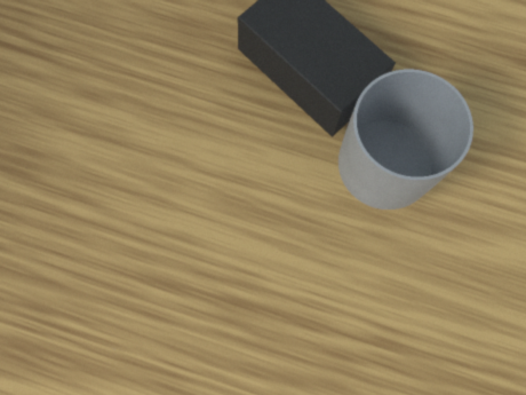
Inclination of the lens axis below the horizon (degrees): 73
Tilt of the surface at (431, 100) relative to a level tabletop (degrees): 89
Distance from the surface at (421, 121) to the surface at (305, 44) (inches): 3
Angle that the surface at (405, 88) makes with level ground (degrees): 89
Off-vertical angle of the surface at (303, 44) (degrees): 90
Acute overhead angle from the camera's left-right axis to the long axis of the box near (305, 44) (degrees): 46
